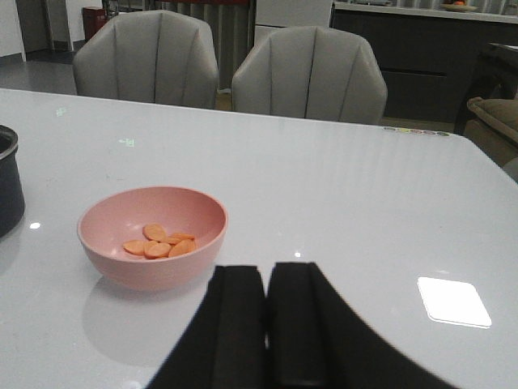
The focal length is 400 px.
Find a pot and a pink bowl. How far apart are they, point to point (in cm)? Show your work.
Pot: at (11, 196), depth ≈ 42.7 cm
Pink bowl: at (116, 220), depth ≈ 39.6 cm
Difference across the image ≈ 12.3 cm
Depth difference = 42.7 − 39.6 = 3.1 cm
Distance = √(difference across the image² + depth difference²) = √(12.3² + 3.1²) = 12.7 cm
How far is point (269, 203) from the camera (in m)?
0.53
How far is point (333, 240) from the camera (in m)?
0.47
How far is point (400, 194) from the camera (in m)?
0.59
